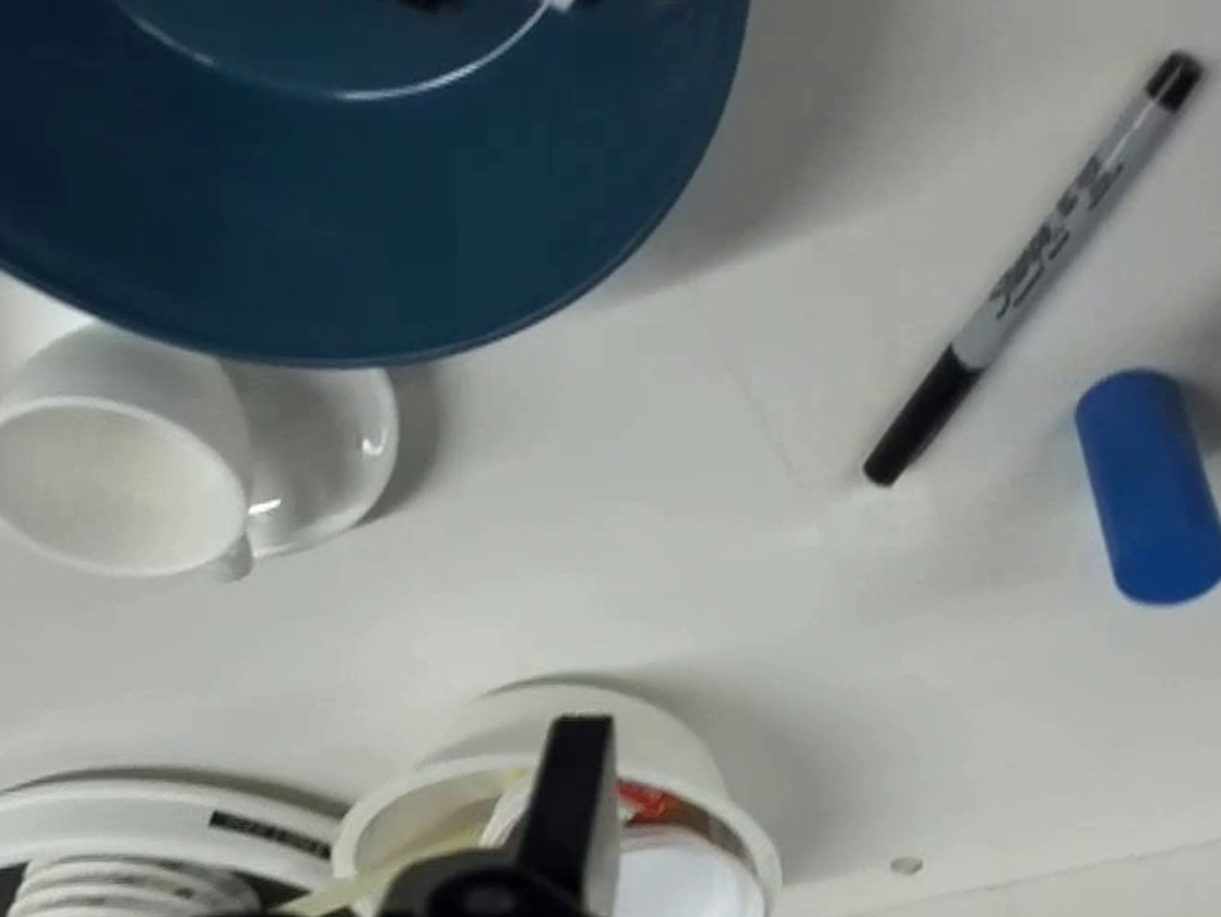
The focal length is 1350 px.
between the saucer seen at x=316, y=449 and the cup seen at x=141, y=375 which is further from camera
The saucer.

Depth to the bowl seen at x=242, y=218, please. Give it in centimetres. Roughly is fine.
29 cm.

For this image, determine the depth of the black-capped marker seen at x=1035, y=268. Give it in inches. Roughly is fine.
13 in.

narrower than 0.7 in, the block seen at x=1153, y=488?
No.

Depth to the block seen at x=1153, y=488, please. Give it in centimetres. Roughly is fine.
35 cm.

